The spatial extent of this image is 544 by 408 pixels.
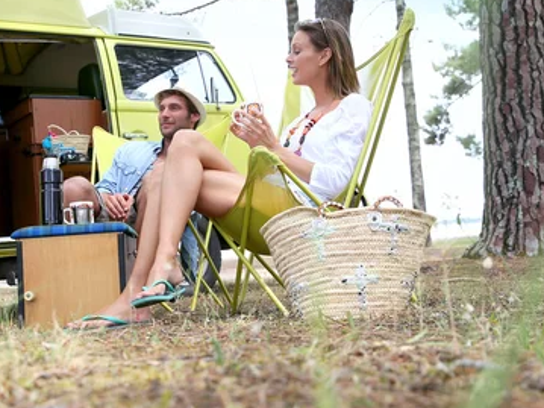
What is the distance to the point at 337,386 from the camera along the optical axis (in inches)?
53.0

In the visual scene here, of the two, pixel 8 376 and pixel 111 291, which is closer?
pixel 8 376

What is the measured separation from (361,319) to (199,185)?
29.2 inches

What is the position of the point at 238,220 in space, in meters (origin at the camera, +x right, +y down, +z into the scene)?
(-0.12, 0.06, 3.00)

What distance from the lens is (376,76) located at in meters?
3.19

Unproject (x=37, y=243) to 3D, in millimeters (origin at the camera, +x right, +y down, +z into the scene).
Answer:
(-830, 140, 2955)

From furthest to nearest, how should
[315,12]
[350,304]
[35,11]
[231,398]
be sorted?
[315,12]
[35,11]
[350,304]
[231,398]

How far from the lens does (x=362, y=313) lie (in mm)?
2578

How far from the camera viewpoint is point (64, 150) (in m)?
4.68

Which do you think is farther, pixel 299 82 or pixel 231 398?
pixel 299 82

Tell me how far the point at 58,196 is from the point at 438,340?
5.69 feet

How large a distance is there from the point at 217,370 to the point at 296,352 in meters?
0.23

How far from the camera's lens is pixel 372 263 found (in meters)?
2.59

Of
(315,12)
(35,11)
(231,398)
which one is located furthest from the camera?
(315,12)

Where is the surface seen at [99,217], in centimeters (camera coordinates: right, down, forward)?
(-73, 6, 357)

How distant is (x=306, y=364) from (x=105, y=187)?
2358 millimetres

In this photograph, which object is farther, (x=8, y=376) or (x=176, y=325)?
(x=176, y=325)

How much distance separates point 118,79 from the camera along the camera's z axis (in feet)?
15.4

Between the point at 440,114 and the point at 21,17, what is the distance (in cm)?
1533

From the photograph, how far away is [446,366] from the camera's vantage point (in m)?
1.47

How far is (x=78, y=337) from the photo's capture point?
214 cm

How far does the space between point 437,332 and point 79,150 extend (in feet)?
10.1

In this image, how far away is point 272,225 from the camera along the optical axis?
8.92 feet
